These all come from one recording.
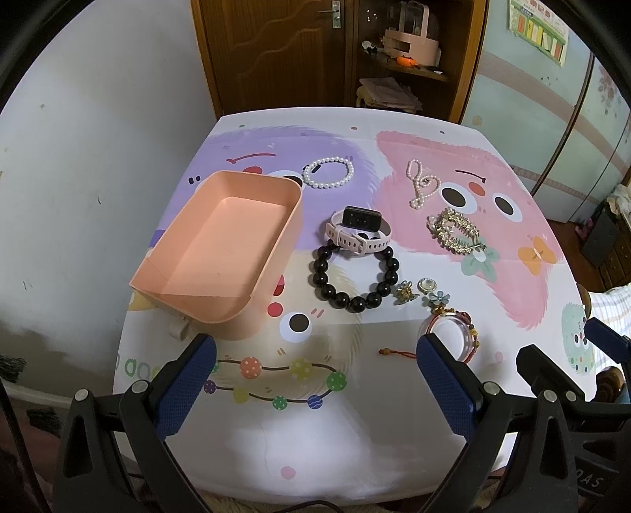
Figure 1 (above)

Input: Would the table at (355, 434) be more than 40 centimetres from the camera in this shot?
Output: No
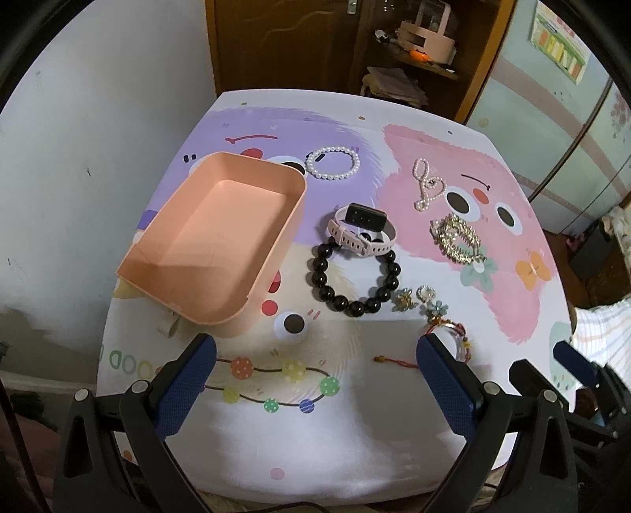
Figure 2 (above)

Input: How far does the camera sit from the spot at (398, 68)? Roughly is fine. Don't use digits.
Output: Ninety-nine centimetres
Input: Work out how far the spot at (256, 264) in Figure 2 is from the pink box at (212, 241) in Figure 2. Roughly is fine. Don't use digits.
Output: Six centimetres
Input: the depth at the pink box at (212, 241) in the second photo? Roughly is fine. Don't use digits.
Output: Twenty-four centimetres
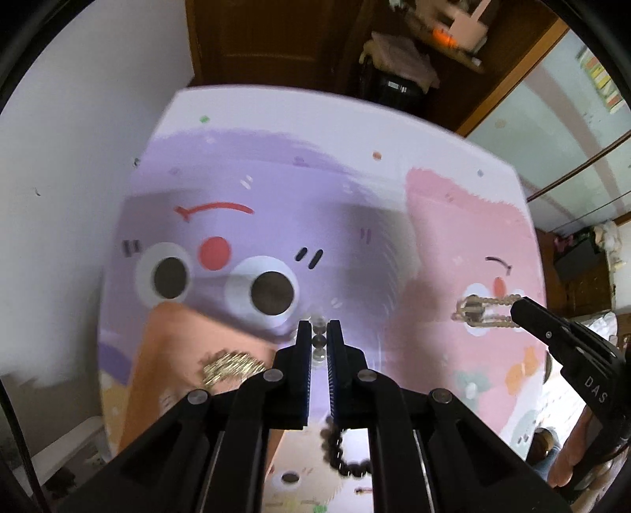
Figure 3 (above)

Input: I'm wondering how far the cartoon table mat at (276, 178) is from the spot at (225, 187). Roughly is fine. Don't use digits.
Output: Six centimetres
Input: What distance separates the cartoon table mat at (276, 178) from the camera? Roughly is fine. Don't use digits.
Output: Twenty-four centimetres
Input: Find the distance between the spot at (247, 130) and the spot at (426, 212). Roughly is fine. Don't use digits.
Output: Twenty-four centimetres
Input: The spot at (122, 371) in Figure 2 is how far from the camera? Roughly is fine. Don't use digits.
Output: Seventeen centimetres
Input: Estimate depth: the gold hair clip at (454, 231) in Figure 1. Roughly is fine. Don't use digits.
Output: Twenty-eight centimetres
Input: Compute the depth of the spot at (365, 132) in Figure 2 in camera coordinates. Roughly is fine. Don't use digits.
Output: Thirty-six centimetres
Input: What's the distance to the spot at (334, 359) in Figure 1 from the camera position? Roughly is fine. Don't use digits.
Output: Twenty centimetres
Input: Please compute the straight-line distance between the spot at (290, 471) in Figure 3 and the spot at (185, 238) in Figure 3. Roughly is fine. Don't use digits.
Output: Twenty-five centimetres
